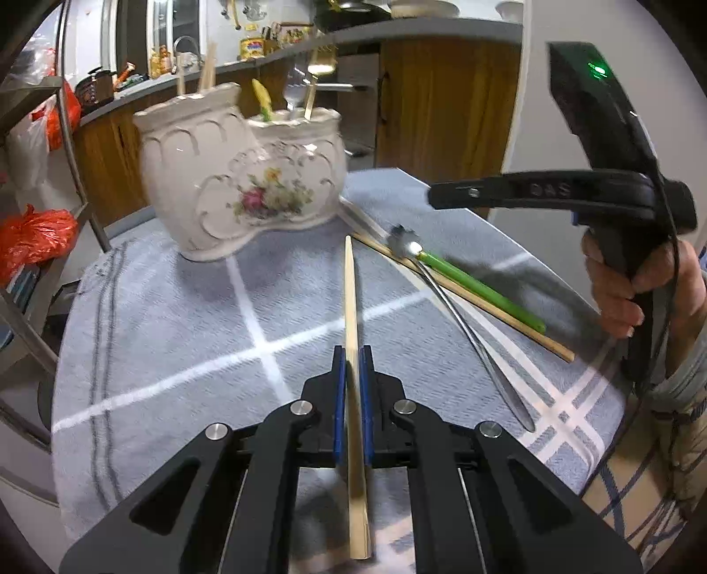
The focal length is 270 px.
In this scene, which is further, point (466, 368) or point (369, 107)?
point (369, 107)

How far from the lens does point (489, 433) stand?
6.2 cm

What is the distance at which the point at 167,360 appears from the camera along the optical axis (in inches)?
5.37

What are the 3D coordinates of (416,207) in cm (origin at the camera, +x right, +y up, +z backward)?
(7.0, 8.6, -27.0)

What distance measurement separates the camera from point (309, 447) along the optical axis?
2.56 inches

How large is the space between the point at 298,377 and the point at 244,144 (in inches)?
6.28

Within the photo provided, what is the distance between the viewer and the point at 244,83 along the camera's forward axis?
1.119m

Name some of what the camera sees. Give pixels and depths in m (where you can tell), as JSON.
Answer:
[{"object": "green-handled utensil", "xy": [482, 287], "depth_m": 0.178}, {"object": "white floral ceramic utensil holder", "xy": [247, 176], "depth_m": 0.176}, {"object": "wooden chopstick", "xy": [351, 300], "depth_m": 0.162}, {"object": "yellow utensil", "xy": [262, 99]}, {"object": "metal spoon", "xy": [468, 335], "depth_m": 0.155}, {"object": "grey checked cloth", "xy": [176, 318], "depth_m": 0.161}]

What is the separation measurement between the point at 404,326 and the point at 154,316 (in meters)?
0.175

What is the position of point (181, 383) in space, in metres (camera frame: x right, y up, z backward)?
(-0.096, -0.054, -0.127)

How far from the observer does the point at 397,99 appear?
1.762 feet

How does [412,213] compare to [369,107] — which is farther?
[369,107]

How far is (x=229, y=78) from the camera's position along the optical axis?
104.9cm

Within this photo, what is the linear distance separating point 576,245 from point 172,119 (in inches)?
17.45

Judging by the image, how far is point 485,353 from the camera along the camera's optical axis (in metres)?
0.146

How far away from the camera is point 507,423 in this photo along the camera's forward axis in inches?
4.49

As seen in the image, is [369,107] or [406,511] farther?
[369,107]

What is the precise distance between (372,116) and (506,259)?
62.2 cm
